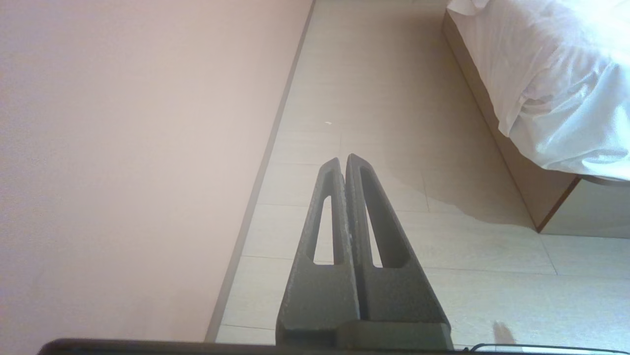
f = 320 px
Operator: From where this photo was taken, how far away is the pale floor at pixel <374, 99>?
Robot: 1443 mm
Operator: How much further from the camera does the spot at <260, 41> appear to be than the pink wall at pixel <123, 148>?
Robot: 614 mm
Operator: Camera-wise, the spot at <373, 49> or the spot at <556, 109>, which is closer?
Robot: the spot at <556, 109>
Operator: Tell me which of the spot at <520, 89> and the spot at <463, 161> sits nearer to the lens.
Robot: the spot at <520, 89>
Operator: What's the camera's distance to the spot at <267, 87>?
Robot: 1155 mm
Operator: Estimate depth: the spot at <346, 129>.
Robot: 1298 mm
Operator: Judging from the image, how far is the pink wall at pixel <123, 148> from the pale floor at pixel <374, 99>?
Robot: 1181 mm
